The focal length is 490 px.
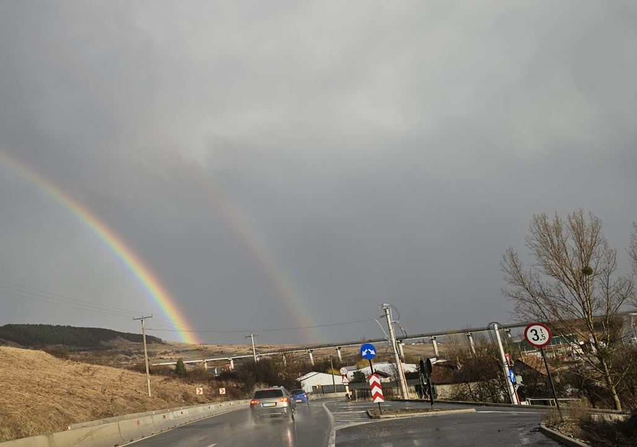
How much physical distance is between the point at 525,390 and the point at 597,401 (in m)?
24.6

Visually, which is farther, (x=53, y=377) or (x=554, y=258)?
(x=53, y=377)

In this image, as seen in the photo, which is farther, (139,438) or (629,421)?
(139,438)

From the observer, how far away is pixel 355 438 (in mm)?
15031

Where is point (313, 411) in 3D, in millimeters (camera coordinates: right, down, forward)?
(-368, 13957, 36156)

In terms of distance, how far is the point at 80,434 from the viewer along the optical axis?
16312mm

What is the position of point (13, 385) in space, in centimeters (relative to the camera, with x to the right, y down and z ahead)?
(-2533, 1344, 4041)

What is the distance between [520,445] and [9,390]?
3813 cm

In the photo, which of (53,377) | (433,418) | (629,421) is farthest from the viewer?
(53,377)

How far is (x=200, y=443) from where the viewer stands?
53.1 feet

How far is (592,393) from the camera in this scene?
34406mm

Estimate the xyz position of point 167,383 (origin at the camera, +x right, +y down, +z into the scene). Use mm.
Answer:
(-24110, 25494, 77562)

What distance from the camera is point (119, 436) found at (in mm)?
19344

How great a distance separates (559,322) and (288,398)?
15.2m

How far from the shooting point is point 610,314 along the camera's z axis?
25688mm

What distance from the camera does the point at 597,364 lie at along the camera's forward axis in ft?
84.7

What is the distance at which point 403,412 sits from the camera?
24031 mm

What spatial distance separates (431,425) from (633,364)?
14.4 meters

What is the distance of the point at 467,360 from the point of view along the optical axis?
2422 inches

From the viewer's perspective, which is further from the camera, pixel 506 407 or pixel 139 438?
pixel 506 407

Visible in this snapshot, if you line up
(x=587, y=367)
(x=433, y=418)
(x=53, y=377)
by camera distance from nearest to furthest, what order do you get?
1. (x=433, y=418)
2. (x=587, y=367)
3. (x=53, y=377)

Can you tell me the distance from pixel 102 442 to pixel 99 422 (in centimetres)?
1988

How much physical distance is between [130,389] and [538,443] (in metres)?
59.6
